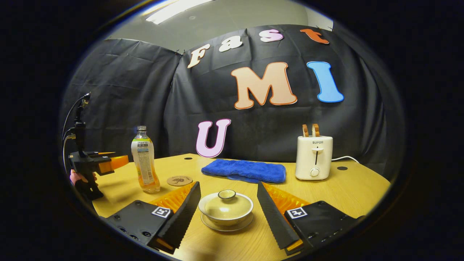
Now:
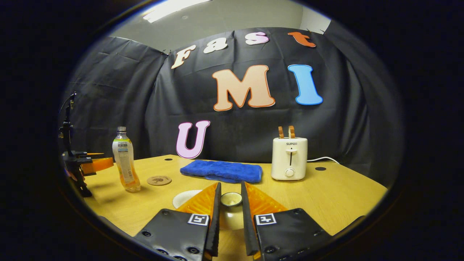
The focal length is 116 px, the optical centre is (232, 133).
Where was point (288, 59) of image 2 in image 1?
[306, 56]
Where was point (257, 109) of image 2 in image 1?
[279, 107]
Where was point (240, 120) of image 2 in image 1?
[262, 119]
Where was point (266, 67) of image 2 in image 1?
[285, 64]
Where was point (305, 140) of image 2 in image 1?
[330, 138]
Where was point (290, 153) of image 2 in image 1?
[316, 152]
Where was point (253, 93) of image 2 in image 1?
[274, 91]
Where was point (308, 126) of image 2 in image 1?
[330, 124]
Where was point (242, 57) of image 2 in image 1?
[259, 55]
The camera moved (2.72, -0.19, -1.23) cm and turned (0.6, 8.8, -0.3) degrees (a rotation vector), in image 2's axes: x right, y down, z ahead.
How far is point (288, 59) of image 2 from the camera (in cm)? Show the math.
Same point in image 1: (306, 56)
Lens distortion: too large to triangulate
Depth: about 55.7 cm
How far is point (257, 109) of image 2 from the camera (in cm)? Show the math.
Same point in image 1: (279, 107)
Lens distortion: too large to triangulate
Depth: about 67.8 cm
